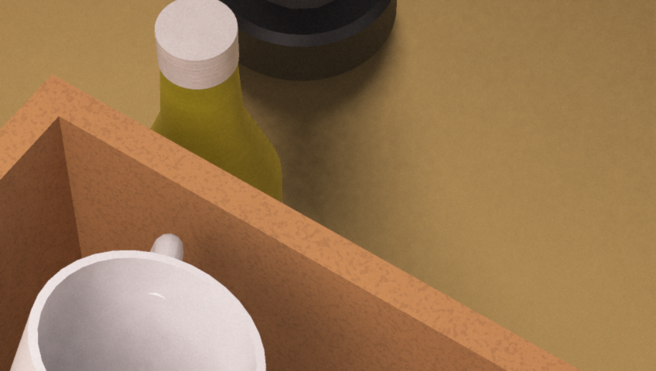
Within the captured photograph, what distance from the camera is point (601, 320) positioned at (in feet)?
3.196

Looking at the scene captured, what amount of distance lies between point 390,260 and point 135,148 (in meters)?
0.258

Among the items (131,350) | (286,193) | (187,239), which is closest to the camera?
(131,350)

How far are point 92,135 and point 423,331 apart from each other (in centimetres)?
13.9

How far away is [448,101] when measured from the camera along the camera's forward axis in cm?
104.4

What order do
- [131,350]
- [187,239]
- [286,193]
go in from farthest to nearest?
[286,193], [187,239], [131,350]

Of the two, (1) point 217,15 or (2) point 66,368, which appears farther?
(1) point 217,15

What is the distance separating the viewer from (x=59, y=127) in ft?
2.525

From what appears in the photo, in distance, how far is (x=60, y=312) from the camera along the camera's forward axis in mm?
690

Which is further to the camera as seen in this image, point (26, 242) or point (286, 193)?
point (286, 193)

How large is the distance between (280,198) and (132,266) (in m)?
0.173

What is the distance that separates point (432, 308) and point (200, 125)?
130 mm

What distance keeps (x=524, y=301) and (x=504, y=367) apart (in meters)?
0.274

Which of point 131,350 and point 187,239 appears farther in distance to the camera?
point 187,239

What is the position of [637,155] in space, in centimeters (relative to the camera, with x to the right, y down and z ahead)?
(14.8, -1.4, 102.6)

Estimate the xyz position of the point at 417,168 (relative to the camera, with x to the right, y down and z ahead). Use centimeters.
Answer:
(4.3, -0.8, 102.1)

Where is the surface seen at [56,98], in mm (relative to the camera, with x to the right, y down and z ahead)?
(-97, -31, 769)

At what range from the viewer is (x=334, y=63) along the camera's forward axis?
103.9 cm

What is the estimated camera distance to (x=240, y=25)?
3.375 feet

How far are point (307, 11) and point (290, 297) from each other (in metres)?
0.296

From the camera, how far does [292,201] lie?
3.314 ft

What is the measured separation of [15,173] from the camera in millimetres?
756

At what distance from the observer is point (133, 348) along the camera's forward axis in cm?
72.2
